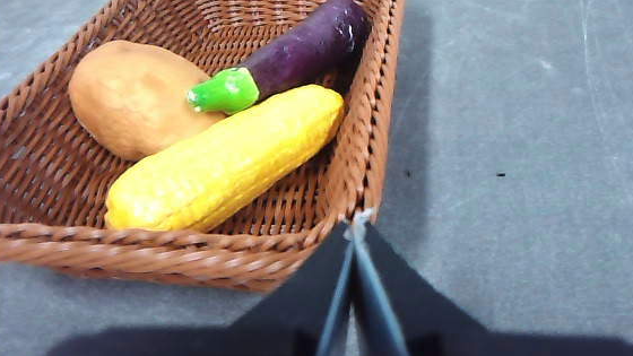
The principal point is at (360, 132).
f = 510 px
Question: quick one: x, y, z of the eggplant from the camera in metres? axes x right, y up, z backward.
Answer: -0.017, 0.061, -0.312

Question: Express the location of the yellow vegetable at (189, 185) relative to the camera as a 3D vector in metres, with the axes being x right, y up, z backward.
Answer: -0.073, -0.023, -0.219

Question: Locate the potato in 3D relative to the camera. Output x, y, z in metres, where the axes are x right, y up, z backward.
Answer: -0.112, 0.021, -0.247

